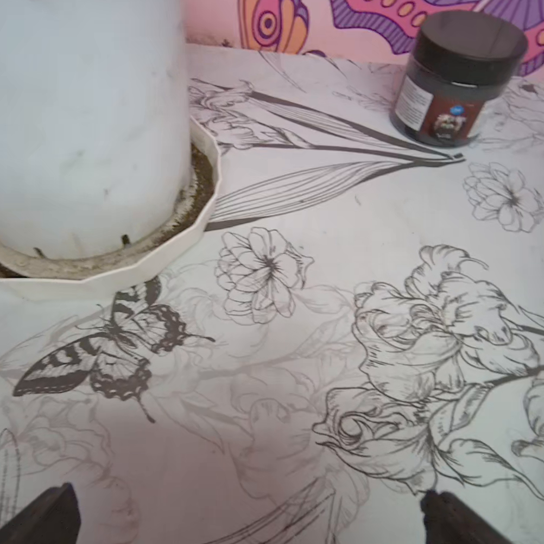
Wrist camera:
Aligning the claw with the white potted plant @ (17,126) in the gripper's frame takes 89 millimetres to the left and 82 millimetres up.
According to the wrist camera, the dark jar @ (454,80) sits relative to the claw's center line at 103 millimetres up.
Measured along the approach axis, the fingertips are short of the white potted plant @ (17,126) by 91 millimetres.
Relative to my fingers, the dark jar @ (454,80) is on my right.
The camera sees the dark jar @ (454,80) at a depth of 240 millimetres.
